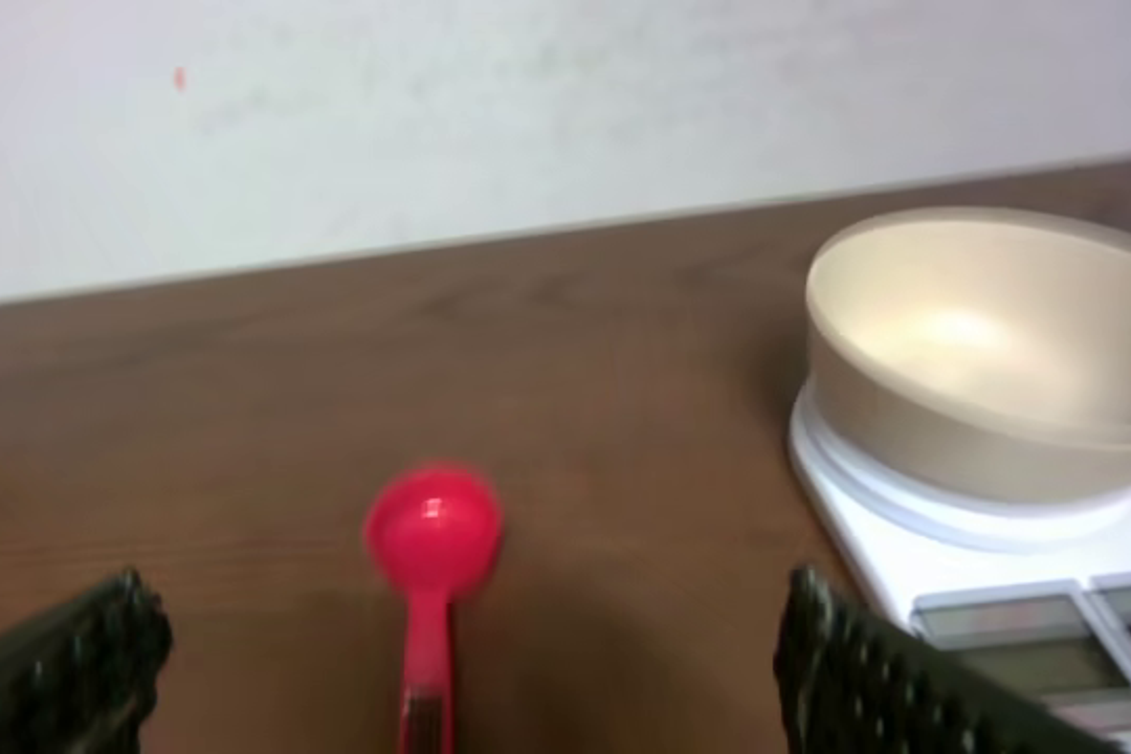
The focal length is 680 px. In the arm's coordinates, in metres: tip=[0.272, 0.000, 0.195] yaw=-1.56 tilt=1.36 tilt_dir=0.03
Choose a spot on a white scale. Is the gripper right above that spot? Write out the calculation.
White scale: at (1008, 583)
Where the gripper would land: below the picture
Gap right in the picture ~ 0.202 m
Gap up in the picture ~ 0.113 m
Picture right, in the arm's axes = (cos(yaw), sin(yaw)) = (cos(-1.56), sin(-1.56)) = (0.011, -1.000)
Picture up, in the arm's axes = (-sin(yaw), cos(yaw)) = (1.000, 0.011)
Move = gap right * picture right + gap up * picture up = 0.202 * (0.011, -1.000) + 0.113 * (1.000, 0.011) = (0.115, -0.201) m
Goal = tip + move = (0.272, 0.000) + (0.115, -0.201) = (0.387, -0.201) m
Distance to move = sqrt(0.115**2 + (-0.201)**2) = 0.232 m
Lined up (within 0.02 m)? 0.232 >= 0.02, so no
